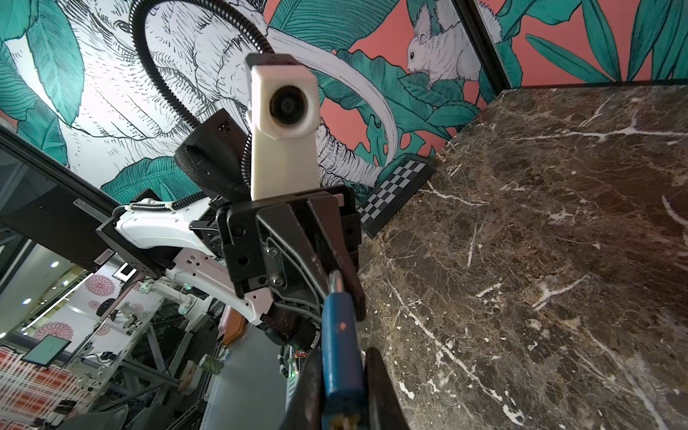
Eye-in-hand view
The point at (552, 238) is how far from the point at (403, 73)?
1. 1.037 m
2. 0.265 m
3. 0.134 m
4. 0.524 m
4
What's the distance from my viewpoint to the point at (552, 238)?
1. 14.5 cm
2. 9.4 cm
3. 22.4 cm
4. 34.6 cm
4
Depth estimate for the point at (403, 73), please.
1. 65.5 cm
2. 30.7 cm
1
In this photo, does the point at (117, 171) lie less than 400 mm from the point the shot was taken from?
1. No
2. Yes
1
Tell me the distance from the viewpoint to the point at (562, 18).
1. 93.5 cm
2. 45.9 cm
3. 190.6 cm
2
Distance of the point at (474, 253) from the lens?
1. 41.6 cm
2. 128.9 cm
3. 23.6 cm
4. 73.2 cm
1
